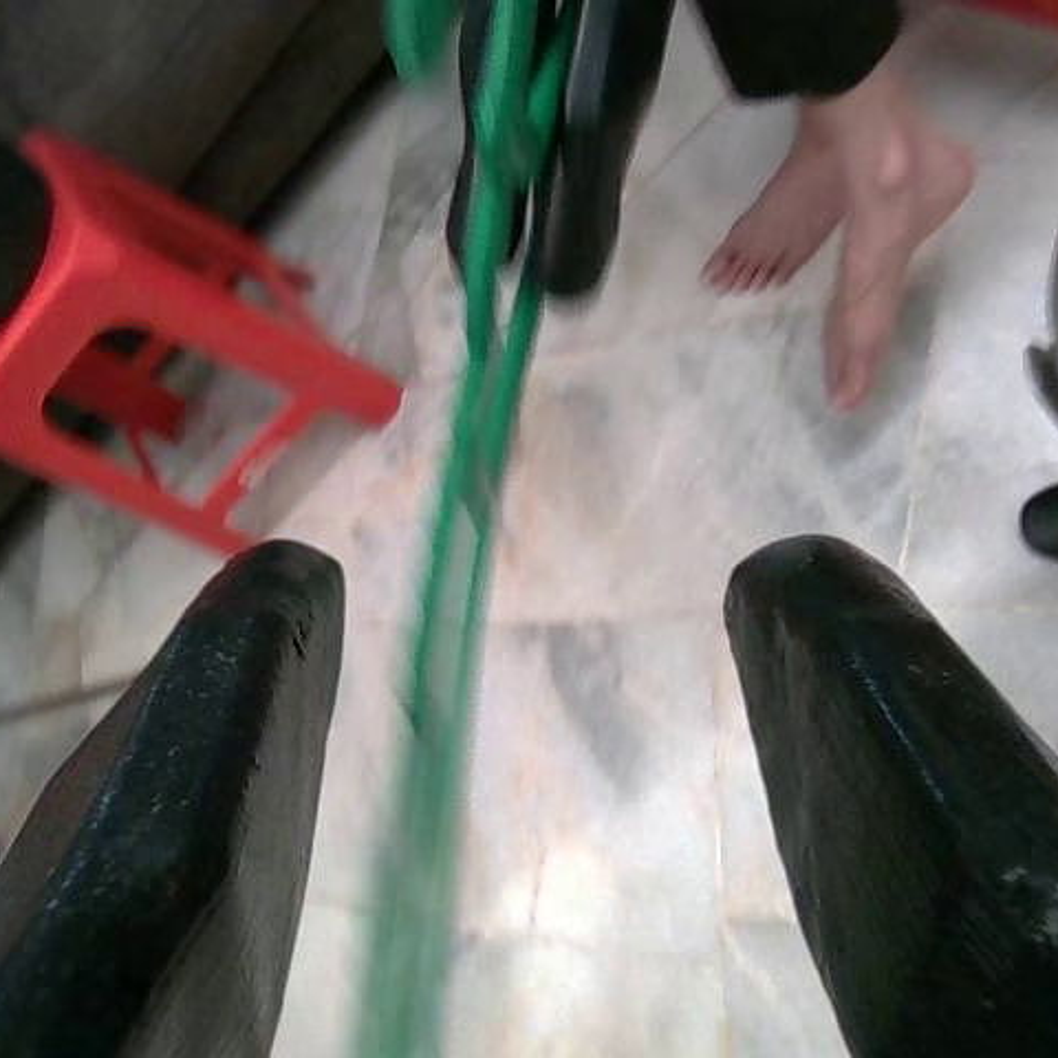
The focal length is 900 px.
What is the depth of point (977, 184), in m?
0.86
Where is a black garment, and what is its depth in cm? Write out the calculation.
Pixel: (748, 38)
Edges: (717, 49), (887, 49)
Apparent size = 887 - 717 = 170 px
True size ≈ 13.8 cm
Distance = focal length · true size / apparent size = 900 · 13.8 / 170 = 73.1 cm
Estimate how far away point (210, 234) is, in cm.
119.3
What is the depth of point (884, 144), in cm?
69.7
